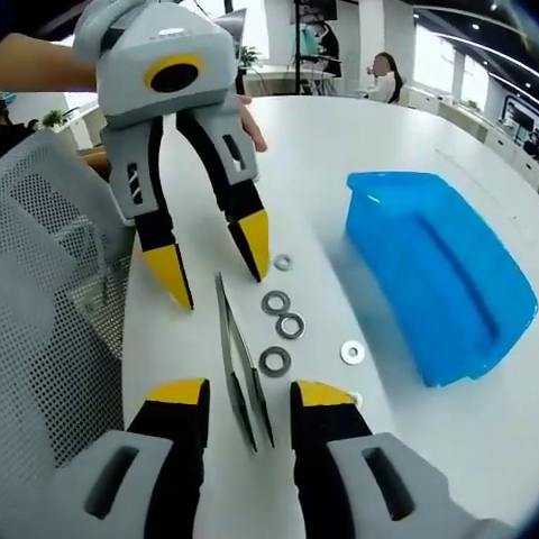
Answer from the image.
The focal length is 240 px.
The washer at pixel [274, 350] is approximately 1.9 cm in width.
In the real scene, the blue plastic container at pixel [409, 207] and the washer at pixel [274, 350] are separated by 19.3 cm, point to point.
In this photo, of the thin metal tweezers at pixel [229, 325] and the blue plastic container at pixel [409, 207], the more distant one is the blue plastic container.
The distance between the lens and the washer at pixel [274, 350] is 14.0 cm.
